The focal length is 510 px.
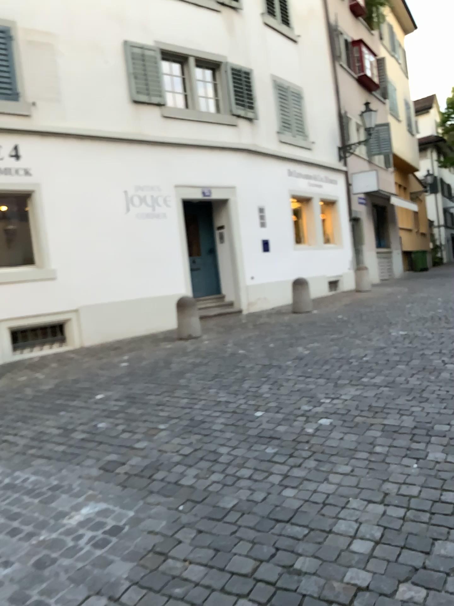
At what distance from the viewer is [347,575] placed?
6.65 feet

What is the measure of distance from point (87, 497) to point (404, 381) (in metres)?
2.80

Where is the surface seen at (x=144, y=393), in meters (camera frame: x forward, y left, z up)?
(4.91, 0.79, -0.93)

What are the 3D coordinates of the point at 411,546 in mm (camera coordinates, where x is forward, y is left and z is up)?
(2164, -785, -1059)

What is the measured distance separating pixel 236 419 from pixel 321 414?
65 centimetres

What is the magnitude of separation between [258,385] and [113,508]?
222 cm

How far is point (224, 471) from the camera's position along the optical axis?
3061 mm

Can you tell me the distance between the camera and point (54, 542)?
2.51 m

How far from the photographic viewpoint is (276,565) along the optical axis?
7.00ft

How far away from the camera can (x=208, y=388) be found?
15.9 ft

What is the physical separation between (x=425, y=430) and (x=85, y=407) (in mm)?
2909

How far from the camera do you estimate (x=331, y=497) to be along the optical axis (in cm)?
263

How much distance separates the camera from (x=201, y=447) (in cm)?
346

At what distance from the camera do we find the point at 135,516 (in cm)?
266

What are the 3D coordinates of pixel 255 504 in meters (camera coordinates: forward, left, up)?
(2.64, -0.15, -1.07)

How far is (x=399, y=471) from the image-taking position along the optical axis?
9.29ft
